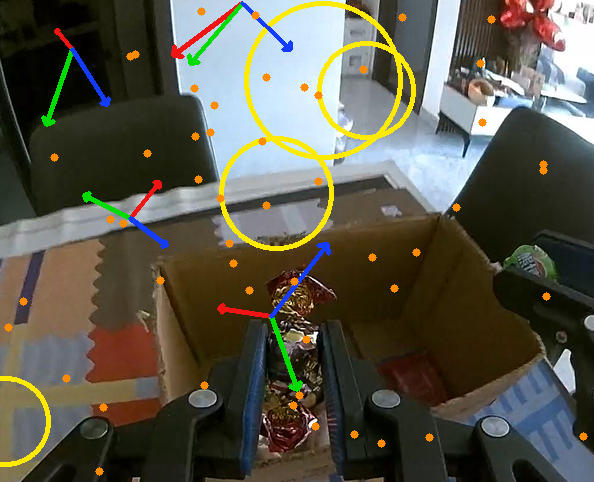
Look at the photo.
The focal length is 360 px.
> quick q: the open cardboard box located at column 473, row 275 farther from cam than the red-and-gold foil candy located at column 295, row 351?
Yes
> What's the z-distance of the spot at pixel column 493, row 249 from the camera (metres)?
Approximately 0.710 m
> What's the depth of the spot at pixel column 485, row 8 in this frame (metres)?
Approximately 1.790 m
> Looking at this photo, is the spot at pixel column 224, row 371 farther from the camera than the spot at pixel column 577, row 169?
No
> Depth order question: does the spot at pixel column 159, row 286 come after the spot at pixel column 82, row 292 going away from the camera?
No
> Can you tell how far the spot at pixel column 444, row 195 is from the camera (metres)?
Approximately 1.845 m
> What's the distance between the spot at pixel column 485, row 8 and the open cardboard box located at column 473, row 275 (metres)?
Approximately 2.467 m
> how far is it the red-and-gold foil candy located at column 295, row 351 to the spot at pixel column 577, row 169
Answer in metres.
Approximately 0.709 m
